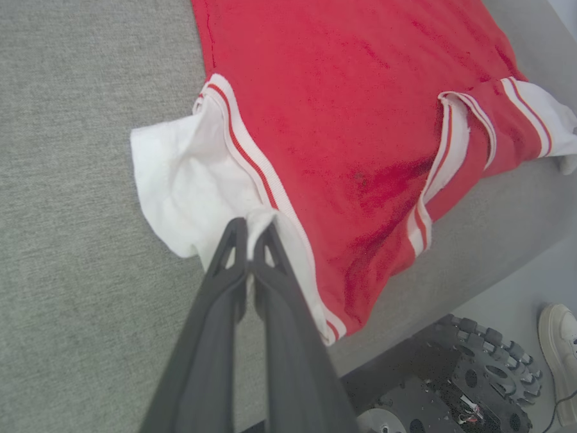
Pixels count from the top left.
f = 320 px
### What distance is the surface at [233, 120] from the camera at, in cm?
Approximately 18.2 cm.

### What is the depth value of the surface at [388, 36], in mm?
Estimated at 264 mm.

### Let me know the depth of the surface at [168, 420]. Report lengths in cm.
Maybe 4.9 cm.

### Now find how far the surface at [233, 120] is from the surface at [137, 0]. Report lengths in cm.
It comes to 9.8 cm.

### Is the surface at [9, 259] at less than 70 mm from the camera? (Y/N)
N

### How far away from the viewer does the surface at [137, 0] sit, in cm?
It's 17.9 cm away.

